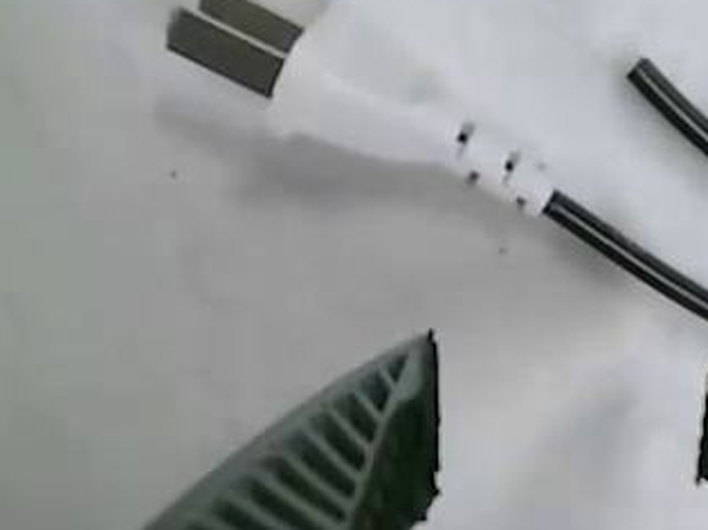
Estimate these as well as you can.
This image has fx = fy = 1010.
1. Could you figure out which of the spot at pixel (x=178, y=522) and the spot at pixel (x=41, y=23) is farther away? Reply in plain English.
Between the spot at pixel (x=178, y=522) and the spot at pixel (x=41, y=23), the one lying at greater depth is the spot at pixel (x=41, y=23).
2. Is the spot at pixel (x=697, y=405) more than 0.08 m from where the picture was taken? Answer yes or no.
yes
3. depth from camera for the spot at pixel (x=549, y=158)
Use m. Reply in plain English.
The estimated depth of the spot at pixel (x=549, y=158) from the camera is 0.139 m.
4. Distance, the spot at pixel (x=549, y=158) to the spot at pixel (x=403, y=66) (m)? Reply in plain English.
The vector from the spot at pixel (x=549, y=158) to the spot at pixel (x=403, y=66) has a length of 0.024 m.
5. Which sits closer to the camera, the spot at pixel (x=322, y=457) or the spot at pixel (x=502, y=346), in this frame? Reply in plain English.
Of the spot at pixel (x=322, y=457) and the spot at pixel (x=502, y=346), nearest the camera position is the spot at pixel (x=322, y=457).
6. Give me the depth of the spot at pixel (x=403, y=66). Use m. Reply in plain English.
From where the picture was taken, the spot at pixel (x=403, y=66) is about 0.142 m away.
